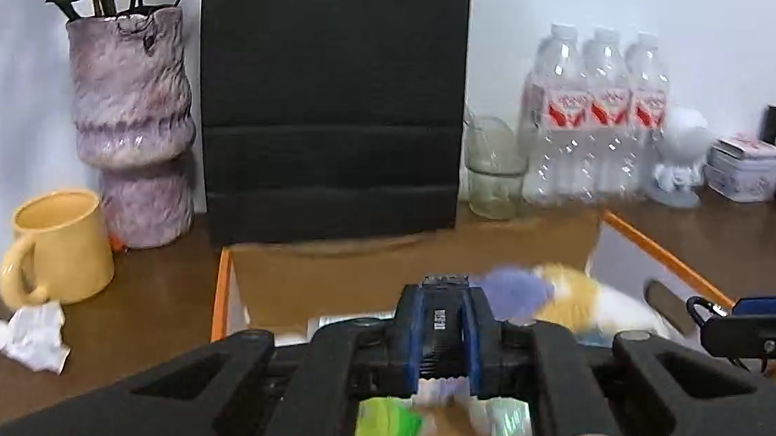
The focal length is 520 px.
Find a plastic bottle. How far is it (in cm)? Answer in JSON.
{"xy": [557, 100], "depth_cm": 60.0}
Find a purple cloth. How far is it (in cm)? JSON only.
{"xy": [514, 290], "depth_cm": 32.5}
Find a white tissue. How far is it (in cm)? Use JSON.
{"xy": [29, 337], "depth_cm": 29.7}
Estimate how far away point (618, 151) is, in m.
0.661
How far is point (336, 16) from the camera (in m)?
0.457
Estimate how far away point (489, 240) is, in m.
0.431
